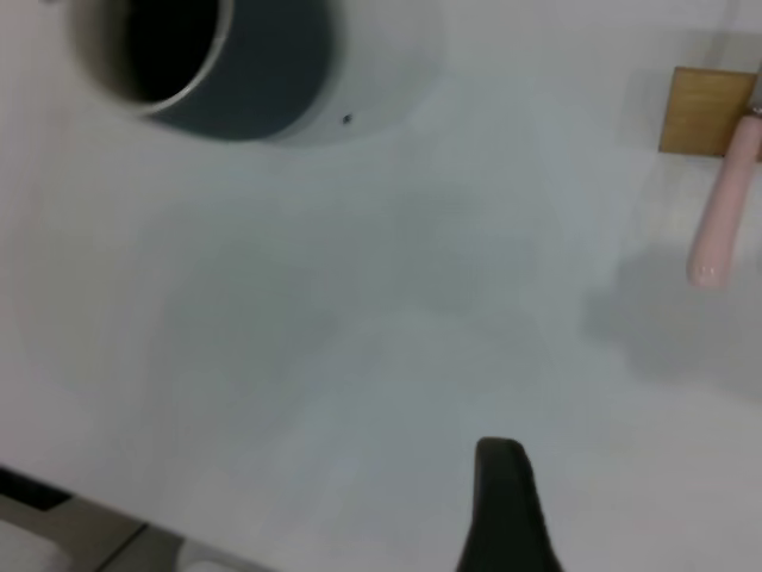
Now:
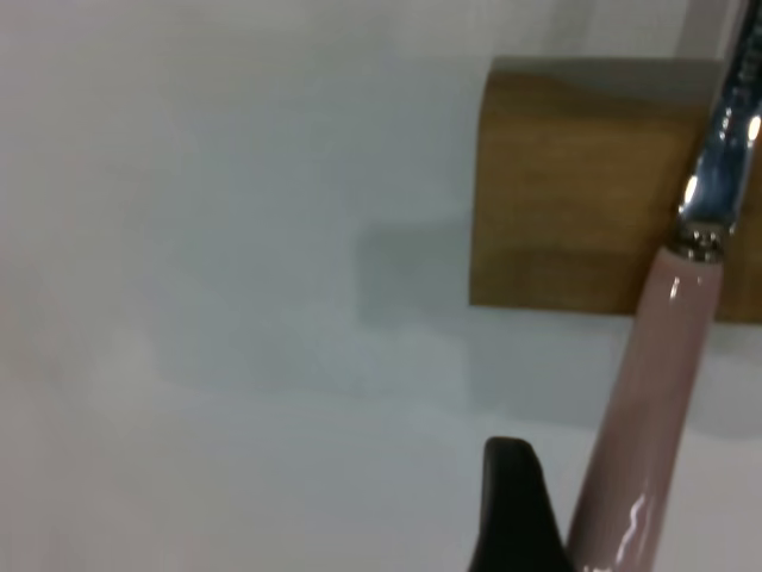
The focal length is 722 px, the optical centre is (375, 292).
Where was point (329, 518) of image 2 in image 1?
[524, 335]
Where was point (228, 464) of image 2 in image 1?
[474, 292]
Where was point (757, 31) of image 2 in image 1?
out of view
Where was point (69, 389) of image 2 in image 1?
[401, 237]
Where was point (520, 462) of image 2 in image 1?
on the gripper
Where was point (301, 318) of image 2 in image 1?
[539, 204]
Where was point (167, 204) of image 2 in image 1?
[487, 138]
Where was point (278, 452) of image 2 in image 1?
[505, 286]
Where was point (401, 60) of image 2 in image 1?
[617, 78]
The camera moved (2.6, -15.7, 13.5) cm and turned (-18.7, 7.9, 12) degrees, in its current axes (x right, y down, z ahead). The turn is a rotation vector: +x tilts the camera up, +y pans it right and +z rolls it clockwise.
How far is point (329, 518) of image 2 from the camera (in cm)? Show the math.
In image 1: (524, 335)
Lens distortion: small
Without the rotation = (524, 335) rotated by (18.7, -7.9, -12) degrees = (407, 75)
Parallax in y = 75 - 518 = -443 px
Pixels from centre = 75 - 292 = -217 px
Depth = (focal length × move down - pixels from centre × move ahead) / parallax = (722 × (-15.7) - (-217) × 13.5) / (-443) = (-11335.4 - (-2929.5)) / (-443) = -8405.9 / (-443) = 19.0 cm
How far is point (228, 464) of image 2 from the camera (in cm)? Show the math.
In image 1: (474, 292)
Lens distortion: small
Without the rotation = (474, 292) rotated by (18.7, -7.9, -12) degrees = (349, 39)
Parallax in y = 39 - 464 = -425 px
Pixels from centre = 39 - 292 = -253 px
Depth = (focal length × move down - pixels from centre × move ahead) / parallax = (722 × (-15.7) - (-253) × 13.5) / (-425) = (-11335.4 - (-3415.5)) / (-425) = -7919.9 / (-425) = 18.6 cm
